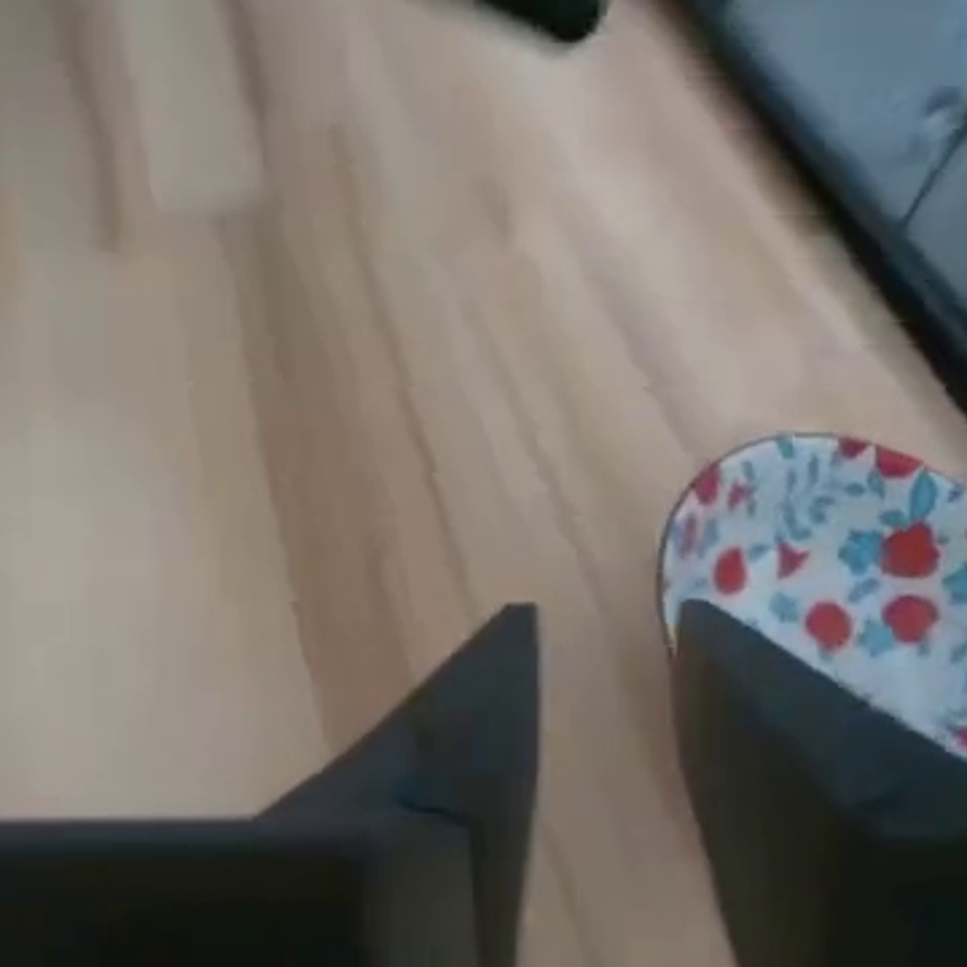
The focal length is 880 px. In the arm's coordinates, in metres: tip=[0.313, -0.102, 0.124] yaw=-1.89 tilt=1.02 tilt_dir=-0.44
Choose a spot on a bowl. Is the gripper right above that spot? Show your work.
Bowl: at (887, 592)
Going straight down, the gripper lands at: (467, 894)
Error right in the picture ≈ 0.126 m
Error up in the picture ≈ 0.089 m
Picture right, in the arm's axes = (cos(yaw), sin(yaw)) = (cos(-1.89), sin(-1.89)) = (-0.314, -0.949)
Picture up, in the arm's axes = (-sin(yaw), cos(yaw)) = (0.949, -0.314)
Move = error right * picture right + error up * picture up = 0.126 * (-0.314, -0.949) + 0.089 * (0.949, -0.314) = (0.045, -0.148) m
Target = tip + move = (0.313, -0.102) + (0.045, -0.148) = (0.358, -0.250) m
Length of the move = sqrt(0.045^2 + (-0.148)^2) = 0.155 m
Lined up (within 0.02 m)? 0.155 >= 0.02, so no
